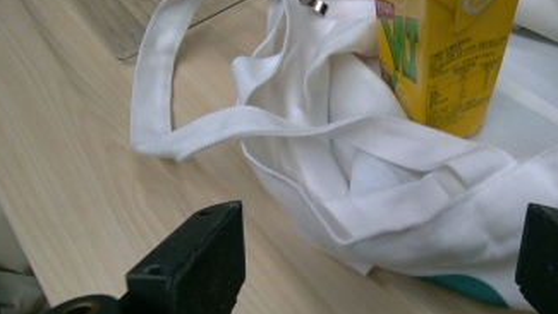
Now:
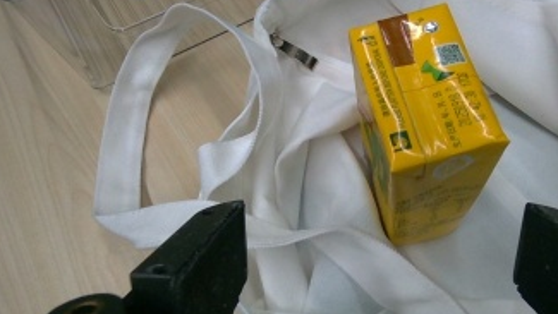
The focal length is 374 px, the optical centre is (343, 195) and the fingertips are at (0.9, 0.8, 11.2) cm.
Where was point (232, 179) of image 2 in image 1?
[267, 85]
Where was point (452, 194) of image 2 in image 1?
[478, 54]
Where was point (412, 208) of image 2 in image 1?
[444, 71]
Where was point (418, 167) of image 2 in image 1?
out of view
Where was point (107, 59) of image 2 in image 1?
[127, 33]
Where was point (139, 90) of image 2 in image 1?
[163, 54]
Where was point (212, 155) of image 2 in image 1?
[245, 65]
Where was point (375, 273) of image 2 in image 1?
[414, 150]
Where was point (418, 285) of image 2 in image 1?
[458, 147]
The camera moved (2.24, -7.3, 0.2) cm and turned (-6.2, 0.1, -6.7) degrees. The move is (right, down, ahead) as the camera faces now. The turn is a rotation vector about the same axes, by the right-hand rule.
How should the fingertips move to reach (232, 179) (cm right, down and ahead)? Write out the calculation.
Match in image 1: (267, 85)
Lens distortion: small
Corrected for the turn = (267, 85) rotated by (6.2, -0.1, 6.7) degrees = (280, 31)
Parallax in y = 31 - 179 = -148 px
Pixels from centre = 31 - 195 = -164 px
Depth = (focal length * move down - pixels from centre * move ahead) / parallax = (374 * (-7.3) - (-164) * 0.2) / (-148) = (-2730.2 - (-32.8)) / (-148) = -2697.4 / (-148) = 18.2 cm
Right of the camera = (x - centre x) * depth / focal length = (232 - 343) * 18.2 / 374 = -5.4 cm
Down from the camera = (y - centre y) * depth / focal length = (179 - 195) * 18.2 / 374 = -0.8 cm
From the fingertips = (right, down, depth) - fingertips = (-5.4, -0.8, 18.2) - (0.9, 0.8, 11.2) = (-6.3, -1.6, 7.0) cm
Would closing now pinch that exact spot? no
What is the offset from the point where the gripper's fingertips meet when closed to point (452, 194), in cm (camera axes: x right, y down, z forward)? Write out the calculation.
Match in image 1: (478, 54)
Lens distortion: small
Corrected for the turn = (478, 54) rotated by (6.2, -0.1, 6.7) degrees = (502, 24)
Parallax in y = 24 - 194 = -170 px
Pixels from centre = 24 - 195 = -171 px
Depth = (focal length * move down - pixels from centre * move ahead) / parallax = (374 * (-7.3) - (-171) * 0.2) / (-170) = (-2730.2 - (-34.2)) / (-170) = -2696 / (-170) = 15.9 cm
Right of the camera = (x - centre x) * depth / focal length = (452 - 343) * 15.9 / 374 = 4.6 cm
Down from the camera = (y - centre y) * depth / focal length = (194 - 195) * 15.9 / 374 = 0.0 cm
From the fingertips = (right, down, depth) - fingertips = (4.6, 0.0, 15.9) - (0.9, 0.8, 11.2) = (3.7, -0.8, 4.7) cm
Would closing now pinch that exact spot? no
